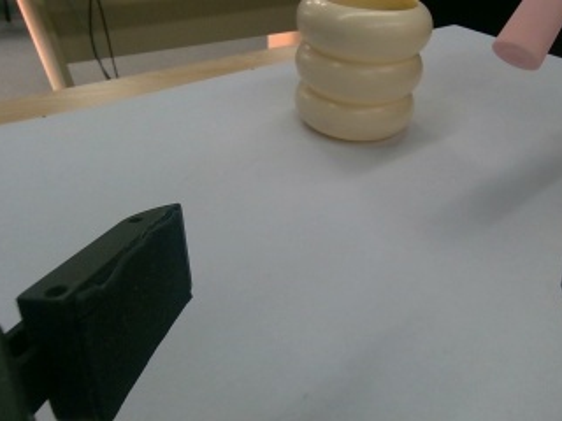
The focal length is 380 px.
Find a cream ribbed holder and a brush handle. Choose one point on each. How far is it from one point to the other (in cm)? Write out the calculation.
Cream ribbed holder: at (364, 35), depth ≈ 25.9 cm
Brush handle: at (525, 39), depth ≈ 21.8 cm
Difference in the image plane ≈ 9.2 cm
Depth difference = 25.9 − 21.8 = 4.1 cm
Distance = √(difference in the image plane² + depth difference²) = √(9.2² + 4.1²) = 10.1 cm
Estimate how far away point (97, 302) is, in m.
0.06
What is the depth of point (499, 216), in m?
0.26
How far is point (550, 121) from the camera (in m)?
0.38
